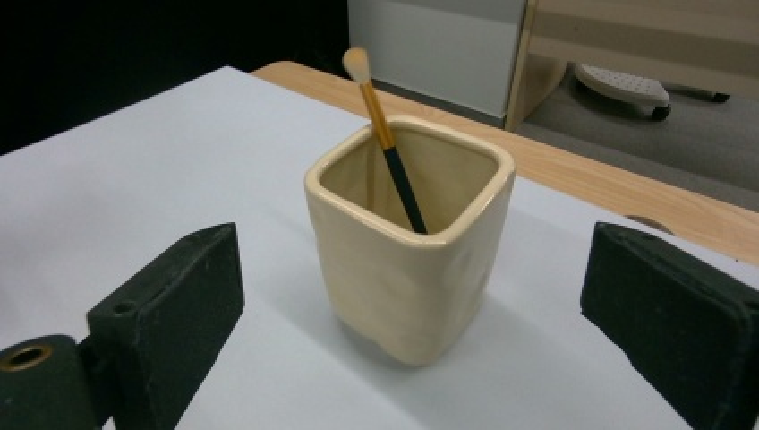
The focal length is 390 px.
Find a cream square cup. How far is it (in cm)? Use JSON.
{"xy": [407, 276], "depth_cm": 15.8}
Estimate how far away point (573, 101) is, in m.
1.681
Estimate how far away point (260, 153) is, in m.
0.390
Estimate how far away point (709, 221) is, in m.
0.322
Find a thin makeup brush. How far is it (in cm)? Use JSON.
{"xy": [355, 58], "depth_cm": 19.7}
